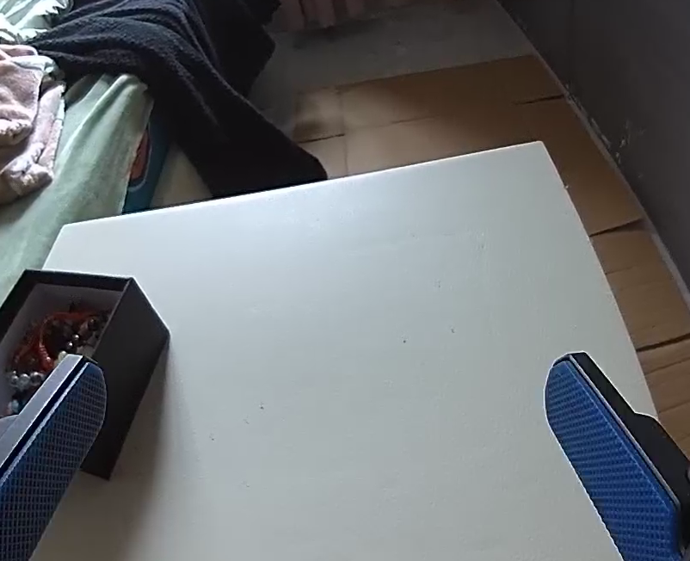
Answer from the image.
Input: distance from the box located at x=134, y=365 to pixel x=254, y=468?
Output: 0.10 metres.
Input: Which is nearer to us in this shot, the box located at x=134, y=365 or pixel x=587, y=83?
Output: The box located at x=134, y=365.
Input: Determine whether the table located at x=384, y=305 is located at a distance greater than 0.1 metres from the camera.
Output: Yes.
Input: Of pixel x=364, y=465 and pixel x=491, y=139, which is a longer way from the camera?
Output: Pixel x=491, y=139.
Input: Depth reading at pixel x=475, y=453?
Output: 0.25 metres.
Input: Pixel x=455, y=418: less than 0.6 metres from camera?
Output: Yes.
Input: Give me the depth of pixel x=189, y=64.
Output: 0.80 metres.
Input: What's the 3D distance the table located at x=384, y=305 to pixel x=491, y=139?
Output: 0.87 metres.
